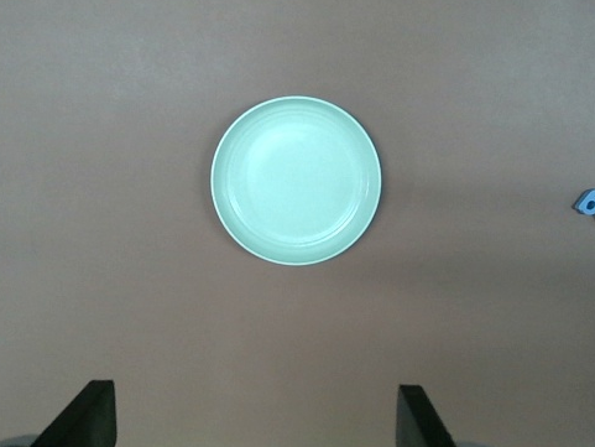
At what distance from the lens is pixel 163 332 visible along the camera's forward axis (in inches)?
24.76

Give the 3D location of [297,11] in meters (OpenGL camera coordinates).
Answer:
(0.000, 0.241, -0.546)

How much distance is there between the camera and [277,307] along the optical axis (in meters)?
0.623

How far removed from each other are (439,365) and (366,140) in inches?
12.51

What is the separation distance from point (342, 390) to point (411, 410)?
546 millimetres

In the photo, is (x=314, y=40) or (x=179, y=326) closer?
(x=314, y=40)

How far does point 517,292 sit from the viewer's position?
0.620m

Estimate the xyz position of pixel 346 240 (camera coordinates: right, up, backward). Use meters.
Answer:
(0.059, -0.021, -0.582)

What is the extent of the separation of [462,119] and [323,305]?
0.934 feet

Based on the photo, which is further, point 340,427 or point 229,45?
point 340,427

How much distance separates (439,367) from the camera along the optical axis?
641 millimetres

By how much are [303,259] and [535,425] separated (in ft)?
1.321

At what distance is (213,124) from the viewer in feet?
1.877

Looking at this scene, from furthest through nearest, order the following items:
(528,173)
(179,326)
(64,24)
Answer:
(179,326) > (528,173) > (64,24)

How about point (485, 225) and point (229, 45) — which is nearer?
point (229, 45)

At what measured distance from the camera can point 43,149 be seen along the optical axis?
57.7 centimetres

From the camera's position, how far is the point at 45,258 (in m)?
0.606

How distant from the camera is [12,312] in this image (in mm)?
622

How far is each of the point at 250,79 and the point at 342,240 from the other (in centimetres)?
22.0

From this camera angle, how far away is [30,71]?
557 mm

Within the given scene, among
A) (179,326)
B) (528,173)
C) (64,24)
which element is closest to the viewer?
(64,24)

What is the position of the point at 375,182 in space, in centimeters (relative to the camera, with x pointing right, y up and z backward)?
(9.1, 4.8, -56.6)

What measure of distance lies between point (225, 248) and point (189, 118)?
6.49 inches
